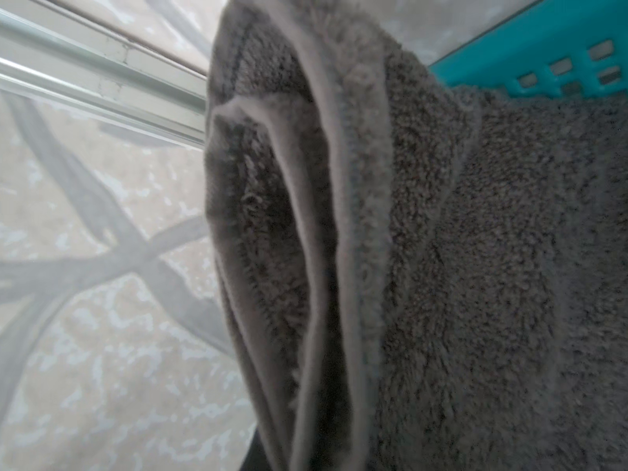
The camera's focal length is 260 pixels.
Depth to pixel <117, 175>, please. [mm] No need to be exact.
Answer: From the viewpoint of this photo, pixel <117, 175> is 157 millimetres away.
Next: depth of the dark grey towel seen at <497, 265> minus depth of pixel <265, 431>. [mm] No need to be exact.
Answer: The range offset of the dark grey towel seen at <497, 265> beyond pixel <265, 431> is 32 millimetres.
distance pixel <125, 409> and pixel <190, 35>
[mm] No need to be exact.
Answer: The distance of pixel <125, 409> from pixel <190, 35> is about 204 millimetres.
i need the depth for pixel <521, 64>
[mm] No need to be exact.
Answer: From where the picture was taken, pixel <521, 64> is about 112 millimetres away.
